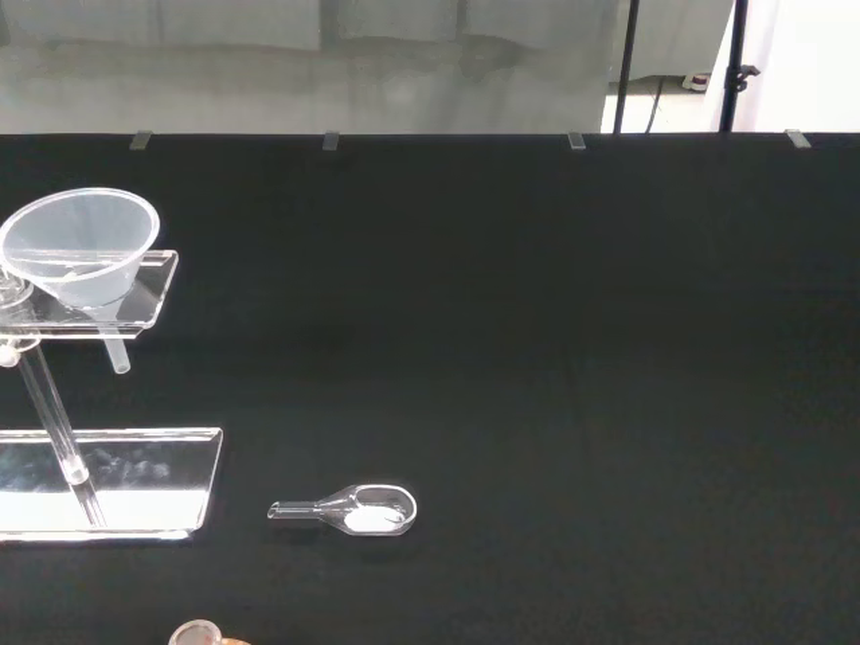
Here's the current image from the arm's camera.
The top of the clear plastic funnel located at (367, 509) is 0.02 m above the table.
